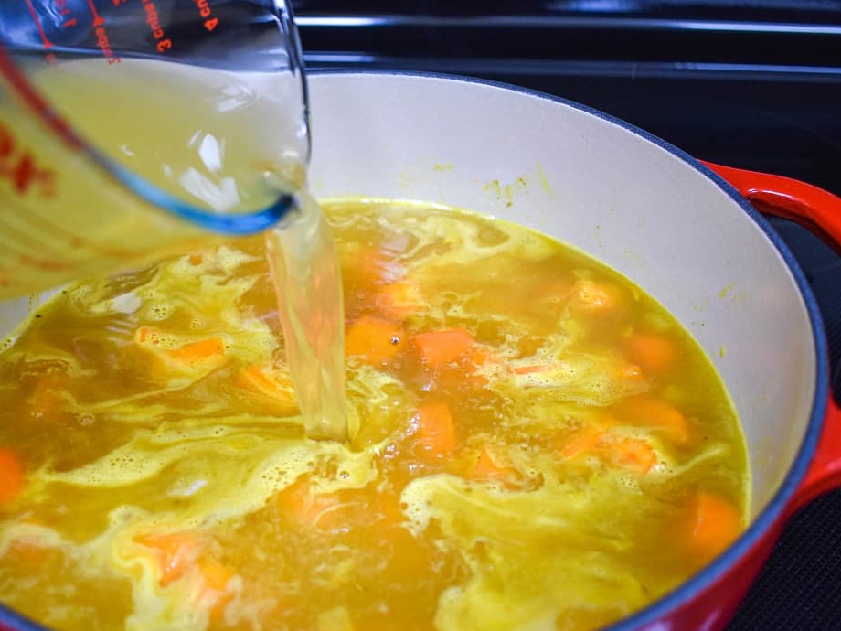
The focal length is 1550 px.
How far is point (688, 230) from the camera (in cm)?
46.3
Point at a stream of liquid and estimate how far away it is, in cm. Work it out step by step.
Pixel: (312, 315)
Edges: (296, 192), (326, 437)
Span in the image = √((326 − 296)² + (437 − 192)²) = 247 px
Real span ≈ 7.0 cm
Depth = focal length × real span ÷ span in the image = 1550 × 7.0 ÷ 247 = 43.9 cm
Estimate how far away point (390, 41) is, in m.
0.551
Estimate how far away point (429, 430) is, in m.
0.435
